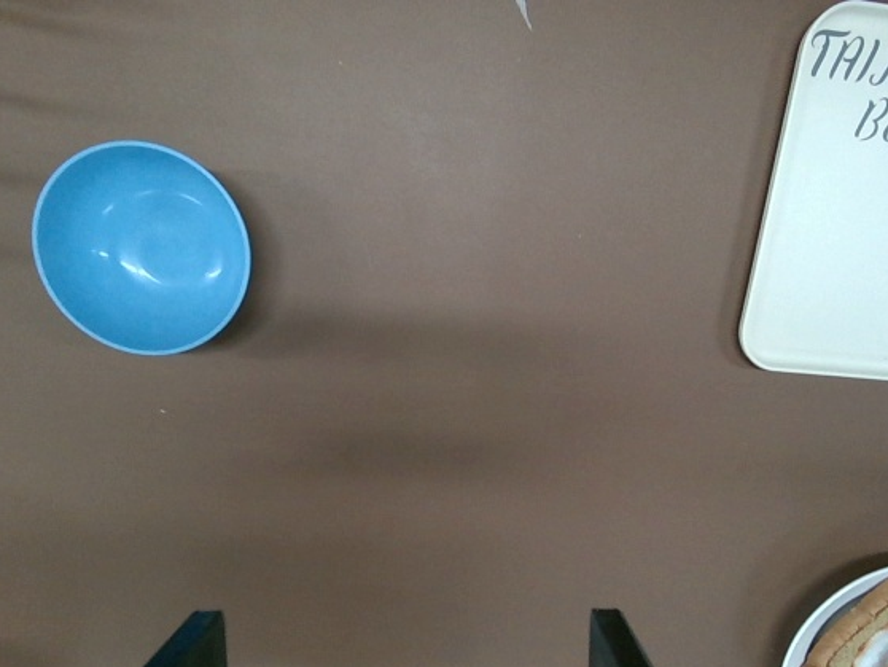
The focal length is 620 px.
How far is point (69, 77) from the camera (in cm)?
40.8
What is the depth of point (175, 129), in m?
0.421
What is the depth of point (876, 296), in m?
0.487
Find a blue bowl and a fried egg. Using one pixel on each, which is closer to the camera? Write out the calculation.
Blue bowl: pixel (142, 242), depth ≈ 42.7 cm
Fried egg: pixel (877, 659), depth ≈ 53.6 cm
Comparison: 42.7 < 53.6
Closer to the camera: blue bowl
